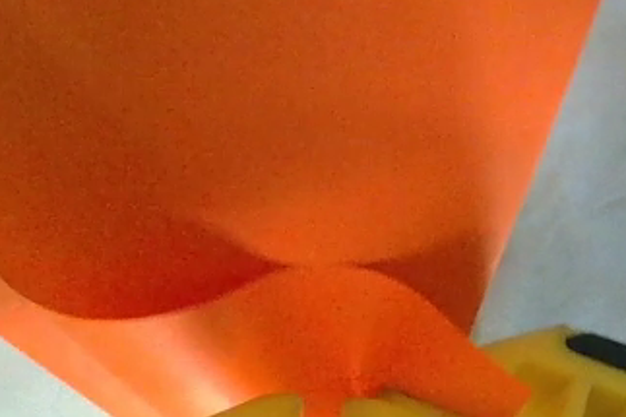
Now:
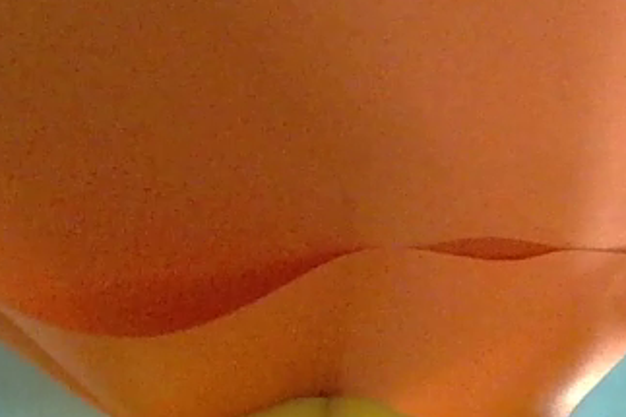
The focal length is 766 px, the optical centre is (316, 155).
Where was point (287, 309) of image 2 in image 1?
[234, 288]
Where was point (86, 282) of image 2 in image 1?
[99, 271]
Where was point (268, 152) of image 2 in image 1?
[209, 183]
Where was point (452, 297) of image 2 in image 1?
[355, 278]
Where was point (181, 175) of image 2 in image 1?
[154, 201]
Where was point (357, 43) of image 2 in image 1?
[260, 112]
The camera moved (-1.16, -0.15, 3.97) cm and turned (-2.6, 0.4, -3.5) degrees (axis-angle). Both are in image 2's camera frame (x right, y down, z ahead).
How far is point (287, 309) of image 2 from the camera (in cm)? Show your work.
Match in image 1: (234, 288)
Lens distortion: small
Without the rotation = (234, 288) rotated by (2.6, -0.4, 3.5) degrees = (222, 247)
Disparity in x = 222 - 287 = -65 px
Pixels from centre = 222 - 316 = -94 px
Depth = (focal length * move right - pixels from centre * move ahead) / disparity = (766 * (-1.16) - (-94) * 3.97) / (-65) = (-888.56 - (-373.18)) / (-65) = -515.38 / (-65) = 7.9 cm
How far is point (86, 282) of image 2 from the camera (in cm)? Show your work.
Match in image 1: (99, 271)
Lens distortion: small
Without the rotation = (99, 271) rotated by (2.6, -0.4, 3.5) degrees = (89, 222)
Disparity in y = 222 - 282 = -60 px
Pixels from centre = 222 - 155 = 67 px
Depth = (focal length * move down - pixels from centre * move ahead) / disparity = (766 * (-0.15) - 67 * 3.97) / (-60) = (-114.9 - 265.99) / (-60) = -380.89 / (-60) = 6.3 cm
